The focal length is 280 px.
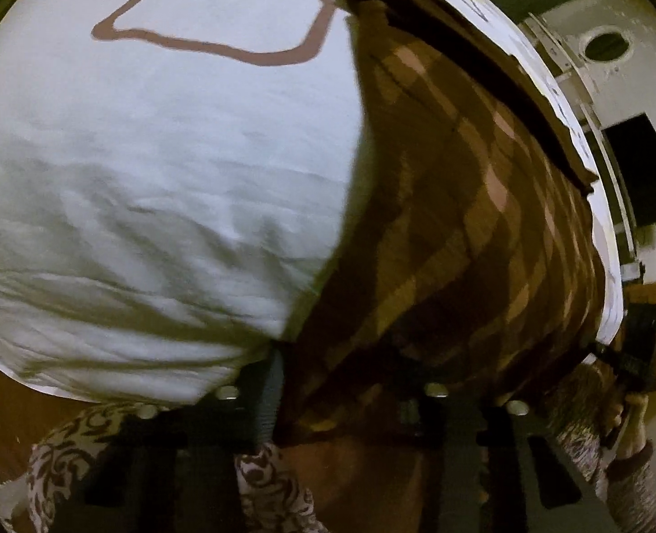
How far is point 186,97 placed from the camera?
62 millimetres

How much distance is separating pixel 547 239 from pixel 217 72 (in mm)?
193

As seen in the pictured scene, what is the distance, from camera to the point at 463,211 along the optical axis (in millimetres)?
97

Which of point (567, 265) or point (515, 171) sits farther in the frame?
point (567, 265)

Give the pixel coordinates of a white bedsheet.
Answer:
(156, 183)

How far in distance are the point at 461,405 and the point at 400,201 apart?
0.070m

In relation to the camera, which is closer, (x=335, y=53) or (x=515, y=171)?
(x=335, y=53)

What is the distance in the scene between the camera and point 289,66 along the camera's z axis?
7.8cm

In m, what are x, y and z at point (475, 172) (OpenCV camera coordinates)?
(0.065, -0.042, 0.106)

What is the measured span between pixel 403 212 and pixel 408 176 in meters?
0.014

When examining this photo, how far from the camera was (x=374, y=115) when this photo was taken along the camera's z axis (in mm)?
91

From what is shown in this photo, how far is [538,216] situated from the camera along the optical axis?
0.133 meters

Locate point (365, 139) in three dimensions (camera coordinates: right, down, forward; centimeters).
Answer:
(1.3, -4.3, 8.7)

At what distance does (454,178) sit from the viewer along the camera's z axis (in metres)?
0.099

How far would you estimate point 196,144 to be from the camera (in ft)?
0.208

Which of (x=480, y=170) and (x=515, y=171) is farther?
(x=515, y=171)

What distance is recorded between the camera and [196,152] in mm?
64
